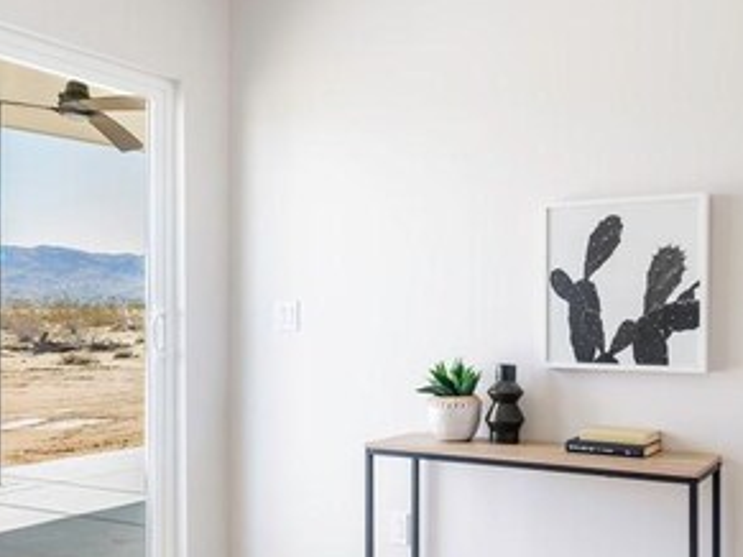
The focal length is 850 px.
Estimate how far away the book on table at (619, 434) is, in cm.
251.6
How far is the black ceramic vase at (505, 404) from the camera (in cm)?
273.6
